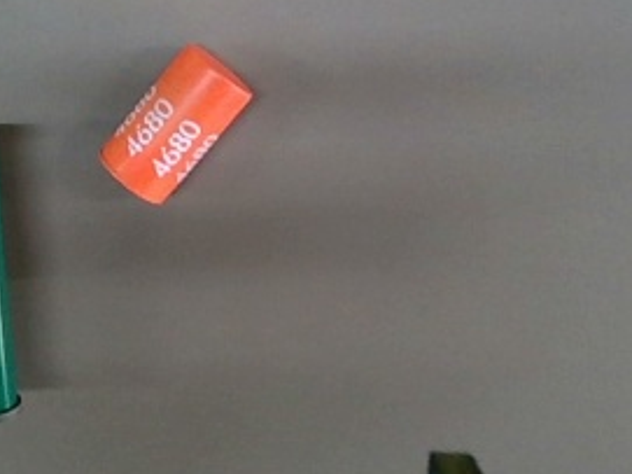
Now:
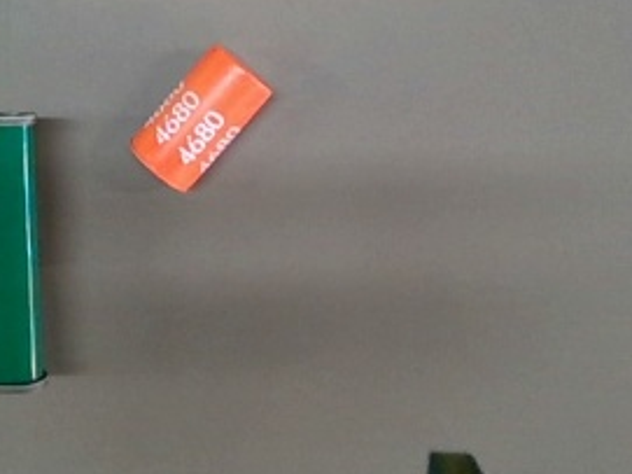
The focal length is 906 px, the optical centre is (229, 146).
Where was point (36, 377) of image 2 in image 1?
[9, 405]
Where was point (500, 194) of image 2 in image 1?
[496, 194]
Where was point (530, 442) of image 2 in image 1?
[526, 442]
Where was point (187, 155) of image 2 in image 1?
[162, 167]
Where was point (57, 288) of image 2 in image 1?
[29, 302]
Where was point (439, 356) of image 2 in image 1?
[432, 359]
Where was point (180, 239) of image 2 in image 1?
[158, 248]
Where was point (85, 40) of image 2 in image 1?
[47, 41]
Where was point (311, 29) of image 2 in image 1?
[293, 23]
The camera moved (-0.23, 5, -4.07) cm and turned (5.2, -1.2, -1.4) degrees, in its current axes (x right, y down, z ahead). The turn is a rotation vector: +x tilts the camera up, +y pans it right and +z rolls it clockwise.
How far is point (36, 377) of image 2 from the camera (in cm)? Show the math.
Same point in image 1: (9, 405)
Lens distortion: small
With the camera's turn undone = (9, 405) rotated by (-5.2, 1.2, 1.4) degrees = (15, 490)
Parallax in y = 490 - 377 = 113 px
Pixels from centre = 490 - 146 = 344 px
Depth = (focal length * move down - pixels from centre * move ahead) / parallax = (906 * 5 - 344 * (-4.07)) / 113 = (4530 - (-1400.08)) / 113 = 5930.08 / 113 = 52.5 cm
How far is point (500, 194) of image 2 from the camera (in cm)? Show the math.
Same point in image 1: (496, 194)
Lens distortion: small
With the camera's turn undone = (496, 194) rotated by (-5.2, 1.2, 1.4) degrees = (517, 285)
Parallax in y = 285 - 194 = 91 px
Pixels from centre = 285 - 146 = 139 px
Depth = (focal length * move down - pixels from centre * move ahead) / parallax = (906 * 5 - 139 * (-4.07)) / 91 = (4530 - (-565.73)) / 91 = 5095.73 / 91 = 56.0 cm
